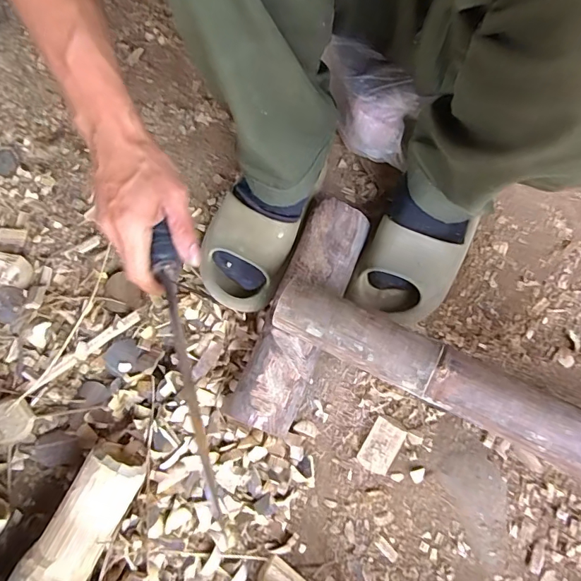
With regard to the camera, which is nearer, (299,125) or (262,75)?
(262,75)

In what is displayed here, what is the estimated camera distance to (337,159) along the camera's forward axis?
597 millimetres

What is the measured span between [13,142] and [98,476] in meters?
0.48

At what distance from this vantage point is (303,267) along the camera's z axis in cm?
49.3

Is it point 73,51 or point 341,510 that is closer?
point 73,51

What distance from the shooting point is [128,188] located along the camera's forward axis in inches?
13.41

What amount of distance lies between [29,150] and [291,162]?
16.30 inches

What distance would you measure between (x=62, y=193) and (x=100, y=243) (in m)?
0.10

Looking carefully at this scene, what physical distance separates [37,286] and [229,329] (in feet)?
0.80

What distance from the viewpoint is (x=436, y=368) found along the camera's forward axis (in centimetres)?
39.3

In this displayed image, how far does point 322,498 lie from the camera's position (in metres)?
0.47

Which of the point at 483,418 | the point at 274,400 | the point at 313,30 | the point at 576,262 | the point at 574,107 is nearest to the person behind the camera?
the point at 574,107

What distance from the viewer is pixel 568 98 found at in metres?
0.18

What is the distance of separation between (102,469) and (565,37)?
0.46 metres

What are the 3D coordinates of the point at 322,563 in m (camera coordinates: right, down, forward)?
(0.035, 0.292, 0.448)

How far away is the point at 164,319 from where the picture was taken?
0.54m

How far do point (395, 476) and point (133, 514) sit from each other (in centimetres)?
28.1

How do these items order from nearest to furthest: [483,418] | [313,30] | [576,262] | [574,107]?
[574,107] < [313,30] < [483,418] < [576,262]

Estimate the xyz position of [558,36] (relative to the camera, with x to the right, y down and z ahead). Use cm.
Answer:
(10.5, -9.9, 17.4)

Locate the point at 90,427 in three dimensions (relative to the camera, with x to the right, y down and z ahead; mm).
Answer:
(-227, 157, 489)

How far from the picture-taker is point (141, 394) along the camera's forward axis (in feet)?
1.60

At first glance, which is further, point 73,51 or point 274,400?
point 274,400

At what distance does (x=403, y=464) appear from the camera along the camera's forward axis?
0.47 metres
